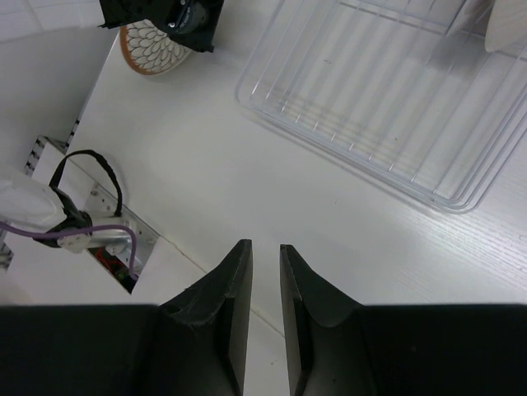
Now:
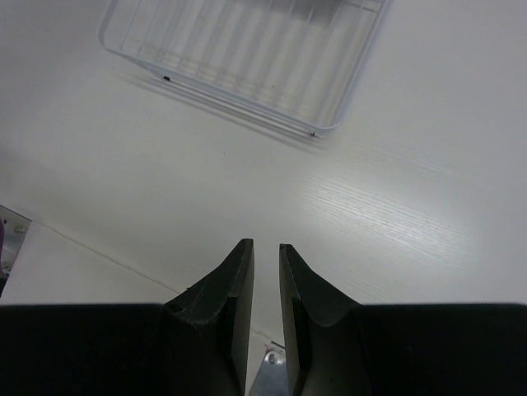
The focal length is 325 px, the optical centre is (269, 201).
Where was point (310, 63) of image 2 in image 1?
[441, 118]
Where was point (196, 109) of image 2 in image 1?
[313, 153]
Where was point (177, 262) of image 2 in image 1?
[276, 299]
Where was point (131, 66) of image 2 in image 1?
[256, 105]
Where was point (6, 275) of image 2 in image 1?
[136, 277]
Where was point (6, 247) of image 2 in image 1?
[137, 253]
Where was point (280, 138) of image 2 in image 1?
[397, 194]
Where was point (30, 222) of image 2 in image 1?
[159, 236]
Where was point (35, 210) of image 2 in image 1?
[163, 226]
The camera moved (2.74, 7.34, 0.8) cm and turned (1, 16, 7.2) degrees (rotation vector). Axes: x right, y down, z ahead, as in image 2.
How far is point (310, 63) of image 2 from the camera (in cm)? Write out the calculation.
Same point in image 1: (441, 118)
Lens distortion: small
Corrected for the turn = (441, 118) rotated by (-1, -16, -7.2) degrees = (327, 118)
Shift in y = 118 - 63 = 55 px
Pixels from centre = 118 - 201 = -83 px
Depth = (focal length * move down - pixels from centre * move ahead) / shift = (325 * 7.34 - (-83) * 0.8) / 55 = (2385.5 - (-66.4)) / 55 = 2451.9 / 55 = 44.6 cm
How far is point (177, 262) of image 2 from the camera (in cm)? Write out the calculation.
Same point in image 1: (276, 299)
Lens distortion: small
Corrected for the turn = (276, 299) rotated by (-1, -16, -7.2) degrees = (197, 312)
Shift in y = 312 - 262 = 50 px
Pixels from centre = 312 - 201 = 111 px
Depth = (focal length * move down - pixels from centre * move ahead) / shift = (325 * 7.34 - 111 * 0.8) / 50 = (2385.5 - 88.8) / 50 = 2296.7 / 50 = 45.9 cm
